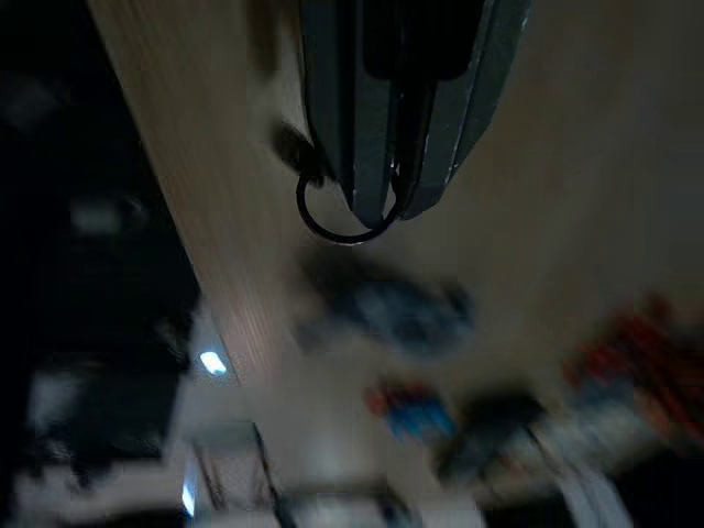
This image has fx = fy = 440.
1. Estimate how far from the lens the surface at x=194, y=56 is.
0.158 metres
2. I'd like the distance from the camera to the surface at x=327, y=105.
0.070 metres
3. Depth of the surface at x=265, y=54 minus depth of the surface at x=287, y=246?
-0.083 metres
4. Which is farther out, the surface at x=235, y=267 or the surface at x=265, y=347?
the surface at x=265, y=347
